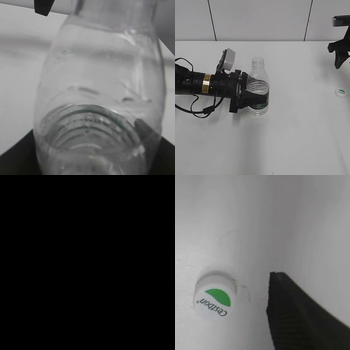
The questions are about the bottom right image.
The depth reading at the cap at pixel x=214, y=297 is 20.0 centimeters.
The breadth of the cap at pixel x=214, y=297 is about 3.0 centimeters.
